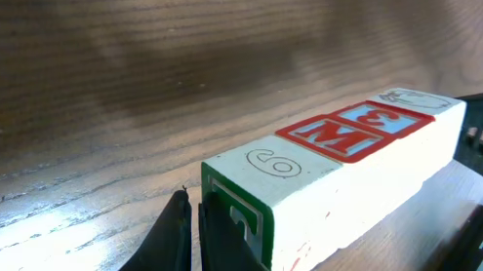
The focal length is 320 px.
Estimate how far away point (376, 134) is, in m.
0.107
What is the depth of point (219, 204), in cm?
8.3
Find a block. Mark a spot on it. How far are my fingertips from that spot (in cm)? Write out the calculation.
Where the fingertips would meet: pixel (193, 208), depth ≈ 9.5 cm
Block: pixel (309, 183), depth ≈ 8.2 cm
Forward = object depth − fingertip depth = 8.2 − 9.5 = -1.3 cm
Right of the fingertips ≈ 3.0 cm
Down from the fingertips ≈ -1.1 cm
Straight-line distance = √(forward² + right² + down²) = √((-1.3)² + 3.0² + (-1.1)²) = 3.4 cm
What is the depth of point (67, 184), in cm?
12.9
